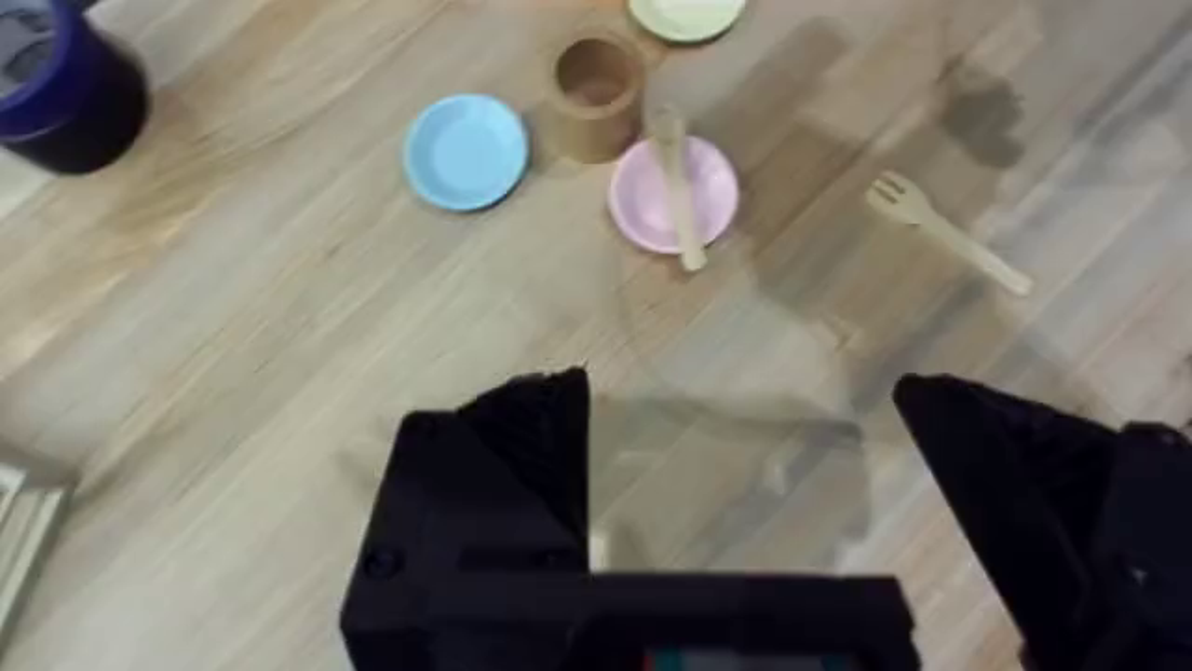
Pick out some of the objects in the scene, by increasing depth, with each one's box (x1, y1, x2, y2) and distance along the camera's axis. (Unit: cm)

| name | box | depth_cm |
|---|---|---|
| brown cup | [544, 30, 644, 164] | 38.7 |
| dark blue container | [0, 0, 149, 173] | 40.5 |
| wooden utensil | [648, 106, 708, 272] | 42.6 |
| wooden utensil | [866, 171, 1034, 296] | 42.9 |
| pink plate | [609, 136, 739, 253] | 43.1 |
| blue plate | [404, 95, 529, 211] | 44.2 |

